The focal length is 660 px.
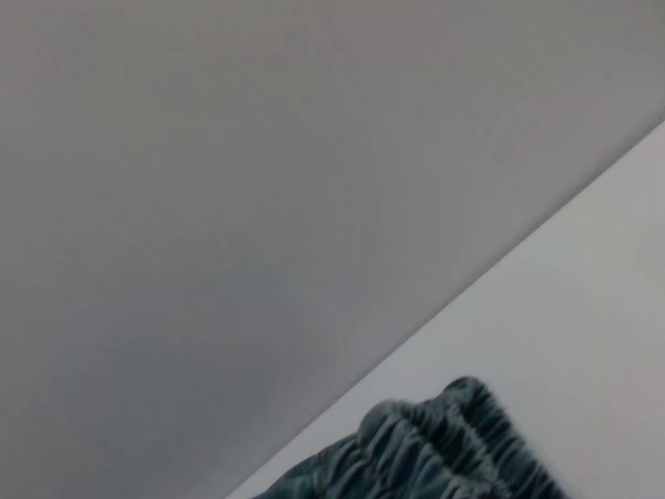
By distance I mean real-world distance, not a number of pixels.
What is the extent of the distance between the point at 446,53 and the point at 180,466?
27.4cm

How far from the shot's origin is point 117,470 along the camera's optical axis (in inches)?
15.08

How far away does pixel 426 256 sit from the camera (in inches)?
14.74

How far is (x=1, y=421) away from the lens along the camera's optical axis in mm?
344

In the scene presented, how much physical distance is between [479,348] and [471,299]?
3.6 centimetres

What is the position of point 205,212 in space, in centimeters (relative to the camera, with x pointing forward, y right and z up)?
(32.2, -6.1, 1.8)

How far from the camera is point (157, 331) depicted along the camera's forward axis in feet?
1.14

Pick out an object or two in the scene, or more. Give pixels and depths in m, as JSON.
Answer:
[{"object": "waistband", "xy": [446, 444], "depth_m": 0.303}]

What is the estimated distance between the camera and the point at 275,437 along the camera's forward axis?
401mm

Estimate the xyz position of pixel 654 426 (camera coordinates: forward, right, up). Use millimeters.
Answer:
(264, 127, -70)

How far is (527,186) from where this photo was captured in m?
0.38

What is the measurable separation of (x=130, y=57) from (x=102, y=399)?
0.593 feet

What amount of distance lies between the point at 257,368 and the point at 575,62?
9.43 inches

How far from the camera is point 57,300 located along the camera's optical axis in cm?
32.1

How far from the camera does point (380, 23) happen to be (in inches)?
12.05
